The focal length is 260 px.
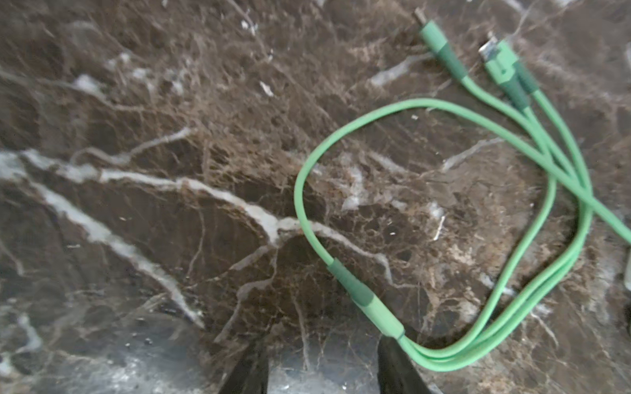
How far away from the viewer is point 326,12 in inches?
5.03

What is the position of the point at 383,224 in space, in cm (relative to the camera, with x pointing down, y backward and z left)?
(1.2, -12.5, -3.2)

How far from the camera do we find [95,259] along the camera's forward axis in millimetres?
104

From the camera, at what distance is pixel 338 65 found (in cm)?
12.7

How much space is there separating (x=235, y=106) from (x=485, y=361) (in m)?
0.17

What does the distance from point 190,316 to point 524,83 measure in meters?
0.19

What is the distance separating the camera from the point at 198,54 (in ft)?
0.38

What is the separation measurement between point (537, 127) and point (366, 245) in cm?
11.5

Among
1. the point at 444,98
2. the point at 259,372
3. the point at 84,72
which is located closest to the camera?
the point at 259,372

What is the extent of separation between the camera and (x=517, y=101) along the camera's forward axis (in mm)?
141

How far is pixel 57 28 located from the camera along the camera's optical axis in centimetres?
10.8

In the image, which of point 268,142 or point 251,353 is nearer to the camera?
point 251,353

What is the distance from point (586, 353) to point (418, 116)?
0.509 feet

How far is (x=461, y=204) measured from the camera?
134mm

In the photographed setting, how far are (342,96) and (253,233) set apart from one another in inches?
2.85

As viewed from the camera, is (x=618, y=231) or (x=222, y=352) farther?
(x=618, y=231)

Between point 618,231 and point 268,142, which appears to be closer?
point 268,142

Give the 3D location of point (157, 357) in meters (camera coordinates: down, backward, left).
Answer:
(0.060, -0.105, 0.063)

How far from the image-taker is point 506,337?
0.437 ft

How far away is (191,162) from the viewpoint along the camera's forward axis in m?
0.11

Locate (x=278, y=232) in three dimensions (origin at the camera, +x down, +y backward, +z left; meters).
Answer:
(0.015, -0.117, 0.016)

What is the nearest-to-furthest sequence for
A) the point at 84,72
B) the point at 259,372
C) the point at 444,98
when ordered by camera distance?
1. the point at 259,372
2. the point at 84,72
3. the point at 444,98

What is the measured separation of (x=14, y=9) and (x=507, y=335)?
0.26m
